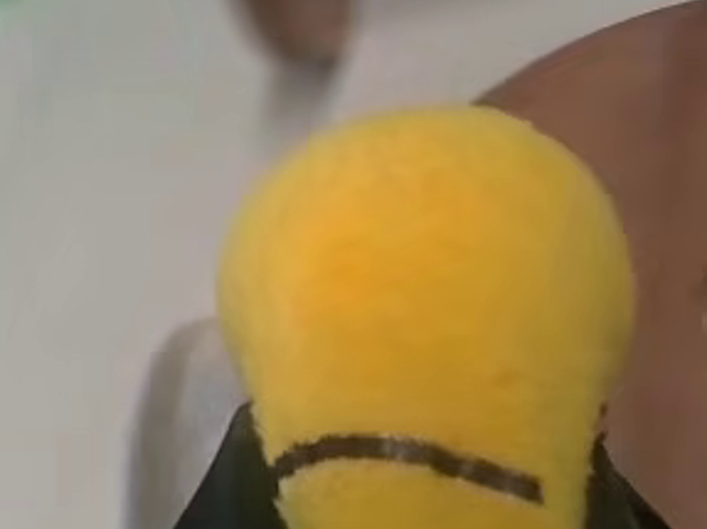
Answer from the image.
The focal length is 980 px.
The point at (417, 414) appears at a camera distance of 6.6 cm.
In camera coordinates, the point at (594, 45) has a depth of 20.8 cm.
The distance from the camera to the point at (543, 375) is 6.9 cm.
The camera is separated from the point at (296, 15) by 21.7 cm.
